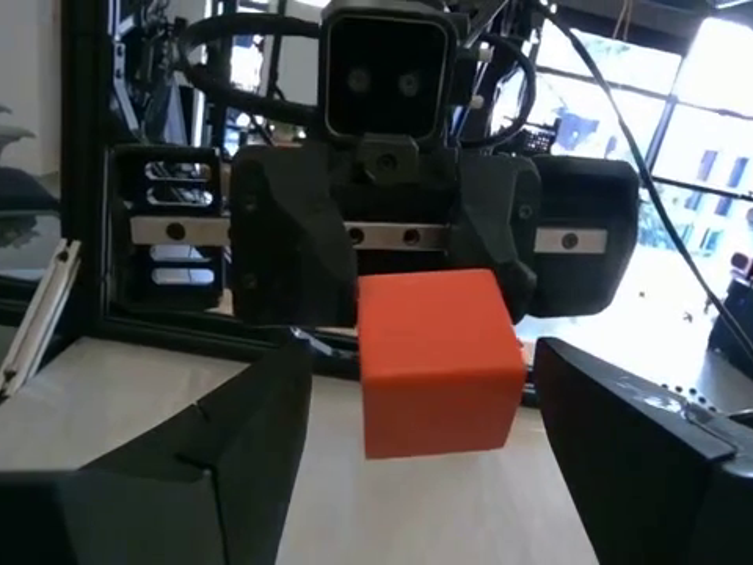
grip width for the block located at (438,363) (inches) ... 1.2
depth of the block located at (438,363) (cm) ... 9.2
